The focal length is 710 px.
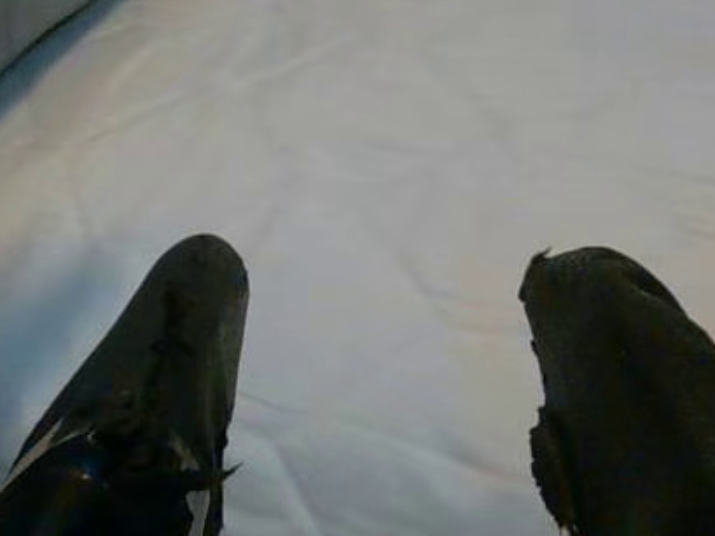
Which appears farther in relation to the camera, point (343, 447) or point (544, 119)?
point (544, 119)

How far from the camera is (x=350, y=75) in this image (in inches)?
17.64

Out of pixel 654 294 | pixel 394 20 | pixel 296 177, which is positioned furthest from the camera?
pixel 394 20

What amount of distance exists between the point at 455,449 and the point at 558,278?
212 mm

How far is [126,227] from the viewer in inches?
15.18

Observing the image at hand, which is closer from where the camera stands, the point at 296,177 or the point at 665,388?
the point at 665,388

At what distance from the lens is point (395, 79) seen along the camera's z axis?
0.438 m

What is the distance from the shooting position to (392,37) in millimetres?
473

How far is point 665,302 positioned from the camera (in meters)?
0.084

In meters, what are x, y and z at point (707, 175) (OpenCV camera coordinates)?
(0.168, -0.045, 0.343)

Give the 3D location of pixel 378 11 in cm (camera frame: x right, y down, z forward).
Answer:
(1.5, -18.6, 50.1)

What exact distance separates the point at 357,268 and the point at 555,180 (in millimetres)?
110

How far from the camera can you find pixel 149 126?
44.6 centimetres

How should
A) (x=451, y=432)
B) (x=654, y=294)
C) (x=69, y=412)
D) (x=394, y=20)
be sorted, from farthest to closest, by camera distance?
1. (x=394, y=20)
2. (x=451, y=432)
3. (x=654, y=294)
4. (x=69, y=412)

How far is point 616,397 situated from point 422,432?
0.755ft

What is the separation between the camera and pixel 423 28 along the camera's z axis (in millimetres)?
474

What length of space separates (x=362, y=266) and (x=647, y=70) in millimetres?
207

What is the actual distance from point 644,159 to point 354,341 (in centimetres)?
17.4

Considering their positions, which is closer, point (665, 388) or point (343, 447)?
point (665, 388)

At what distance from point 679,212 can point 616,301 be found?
0.912 ft

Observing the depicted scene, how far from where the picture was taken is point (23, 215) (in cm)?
41.6

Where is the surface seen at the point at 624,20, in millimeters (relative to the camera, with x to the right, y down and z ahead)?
(169, -157, 442)

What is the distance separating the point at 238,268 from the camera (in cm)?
10.3
